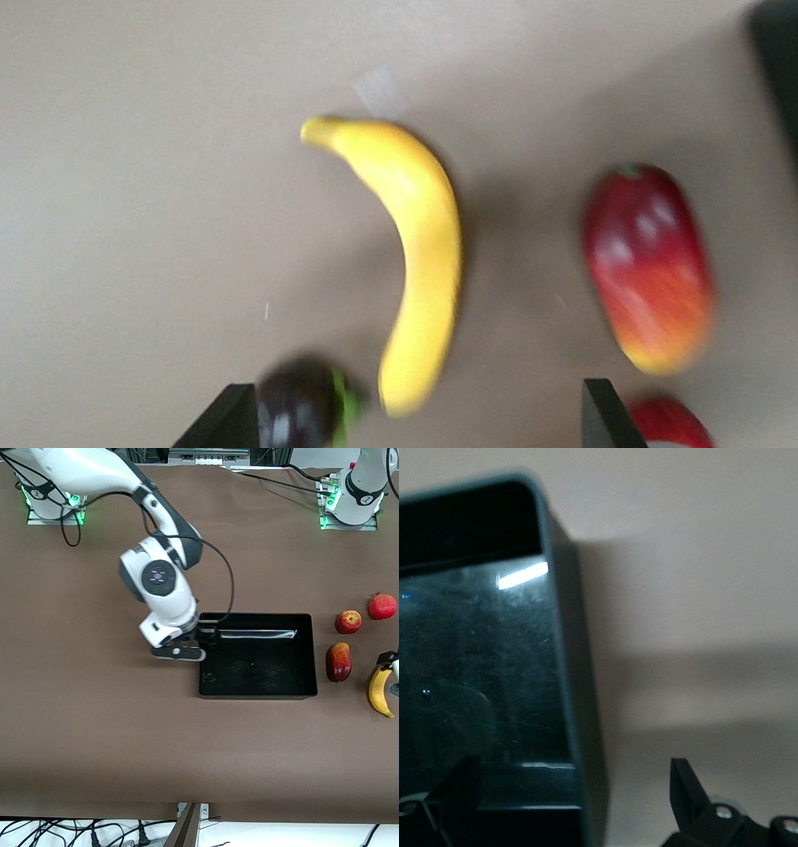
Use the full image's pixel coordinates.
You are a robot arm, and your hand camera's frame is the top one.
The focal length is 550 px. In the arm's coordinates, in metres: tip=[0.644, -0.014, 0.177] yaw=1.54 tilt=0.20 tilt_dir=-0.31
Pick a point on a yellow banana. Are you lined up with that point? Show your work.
Yellow banana: pixel (418, 251)
Spot straight below the gripper: (454, 222)
Gap right in the image ≈ -0.020 m
Gap up in the image ≈ -0.017 m
Image right, in the arm's axes = (cos(yaw), sin(yaw)) = (cos(1.54), sin(1.54)) = (0.031, 1.000)
Image up, in the arm's axes = (-sin(yaw), cos(yaw)) = (-1.000, 0.031)
Move = gap right * image right + gap up * image up = -0.020 * (0.031, 1.000) + (-0.017) * (-1.000, 0.031) = (0.016, -0.021) m
Goal = tip + move = (0.644, -0.014) + (0.016, -0.021) = (0.660, -0.035) m
Distance to move = sqrt(0.016^2 + (-0.021)^2) = 0.026 m
Lined up (within 0.02 m)? 0.026 >= 0.02, so no
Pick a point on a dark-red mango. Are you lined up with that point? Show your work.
Dark-red mango: pixel (651, 265)
Spot straight below the gripper: (454, 222)
Gap right in the image ≈ 0.104 m
Gap up in the image ≈ -0.015 m
Image right, in the arm's axes = (cos(yaw), sin(yaw)) = (cos(1.54), sin(1.54)) = (0.031, 1.000)
Image up, in the arm's axes = (-sin(yaw), cos(yaw)) = (-1.000, 0.031)
Move = gap right * image right + gap up * image up = 0.104 * (0.031, 1.000) + (-0.015) * (-1.000, 0.031) = (0.018, 0.104) m
Goal = tip + move = (0.644, -0.014) + (0.018, 0.104) = (0.662, 0.090) m
Distance to move = sqrt(0.018^2 + 0.104^2) = 0.106 m
Lined up (within 0.02 m)? 0.106 >= 0.02, so no
